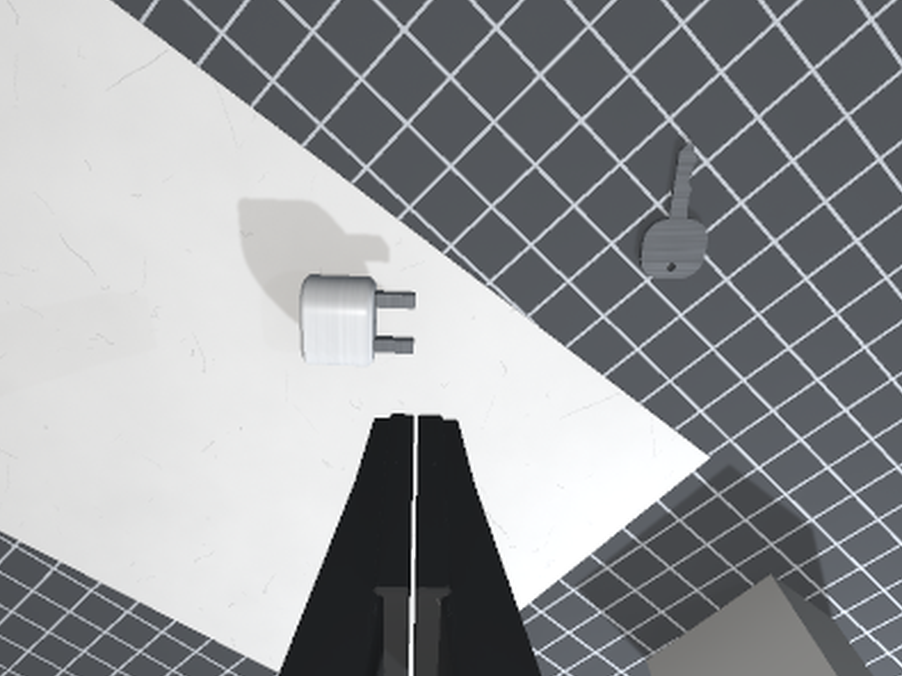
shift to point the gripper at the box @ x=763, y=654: 17.9 cm to the right, 20.8 cm down
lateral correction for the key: 10.9 cm to the right
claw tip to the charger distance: 10.7 cm
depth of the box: 28.2 cm
